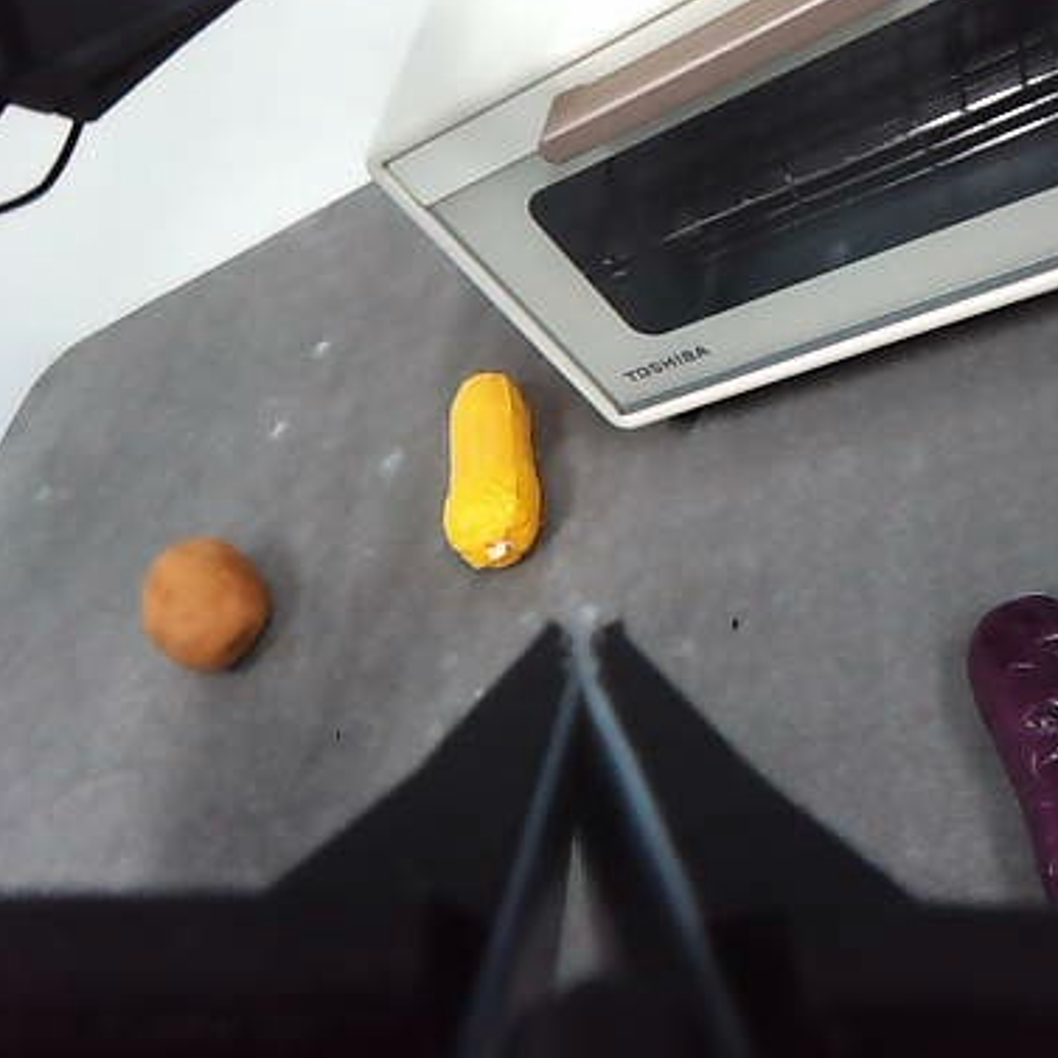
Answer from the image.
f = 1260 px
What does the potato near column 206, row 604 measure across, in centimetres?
Around 7.4 cm.
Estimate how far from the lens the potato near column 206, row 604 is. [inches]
Around 25.8 in.
